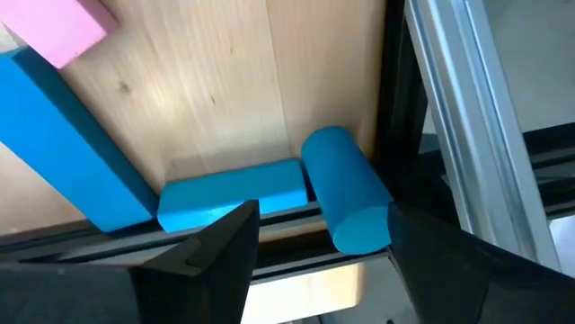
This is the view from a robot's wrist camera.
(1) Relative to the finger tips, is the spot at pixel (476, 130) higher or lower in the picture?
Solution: In the picture, the spot at pixel (476, 130) appears higher than the finger tips.
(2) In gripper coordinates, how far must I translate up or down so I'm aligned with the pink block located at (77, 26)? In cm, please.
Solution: Move the gripper 6.6 centimeters up.
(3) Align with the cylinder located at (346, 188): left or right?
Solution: right
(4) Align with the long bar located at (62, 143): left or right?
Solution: left
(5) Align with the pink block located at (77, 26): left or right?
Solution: left
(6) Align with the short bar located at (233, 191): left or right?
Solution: left
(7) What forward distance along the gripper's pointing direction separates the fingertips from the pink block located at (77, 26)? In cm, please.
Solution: 1.4 centimeters in the pointing direction.
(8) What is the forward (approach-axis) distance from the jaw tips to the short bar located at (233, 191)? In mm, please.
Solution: 45 millimeters forward.
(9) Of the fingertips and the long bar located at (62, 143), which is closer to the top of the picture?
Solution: The long bar located at (62, 143) is closer to the top edge than the fingertips.
